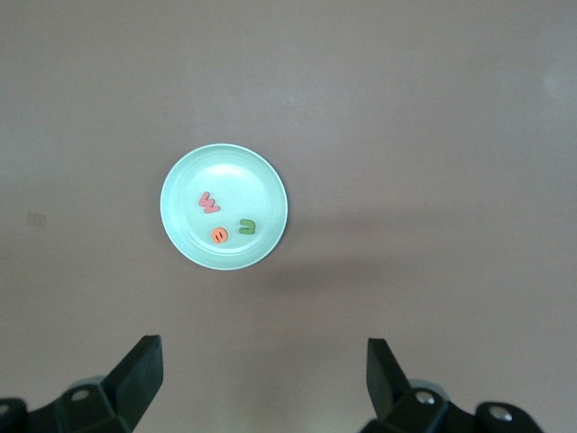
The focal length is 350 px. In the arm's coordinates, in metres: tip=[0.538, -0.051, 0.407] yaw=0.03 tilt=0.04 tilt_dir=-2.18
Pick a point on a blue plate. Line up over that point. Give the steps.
Blue plate: pixel (223, 198)
Where the gripper would land: (286, 220)
Error right in the image ≈ -0.102 m
Error up in the image ≈ 0.034 m
Image right, in the arm's axes = (cos(yaw), sin(yaw)) = (cos(0.03), sin(0.03)) = (1.000, 0.030)
Image up, in the arm's axes = (-sin(yaw), cos(yaw)) = (-0.030, 1.000)
Move = error right × image right + error up × image up = -0.102 × (1.000, 0.030) + 0.034 × (-0.030, 1.000) = (-0.103, 0.031) m
Target = tip + move = (0.538, -0.051) + (-0.103, 0.031) = (0.435, -0.020) m
Length of the move = √((-0.103)² + 0.031²) = 0.108 m
Lined up to begin with (within 0.02 m)? 0.108 ≥ 0.02, so no
